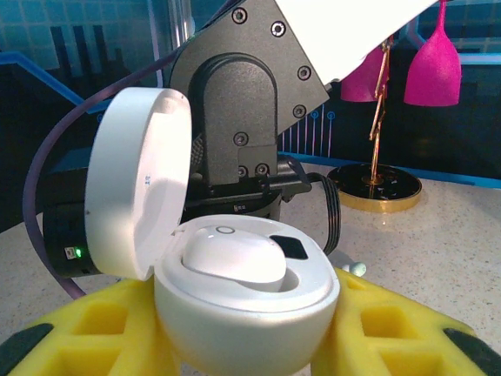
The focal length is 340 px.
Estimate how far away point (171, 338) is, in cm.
7.4
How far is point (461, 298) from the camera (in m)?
0.354
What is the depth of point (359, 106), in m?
0.695
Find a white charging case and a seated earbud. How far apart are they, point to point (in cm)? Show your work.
White charging case: pixel (245, 305), depth ≈ 6.7 cm
Seated earbud: pixel (232, 258), depth ≈ 7.5 cm
Offset in the image plane ≈ 0.8 cm
Depth offset = 7.5 - 6.7 = 0.8 cm
Total distance = √(offset in the image plane² + depth offset²) = √(0.8² + 0.8²) = 1.1 cm
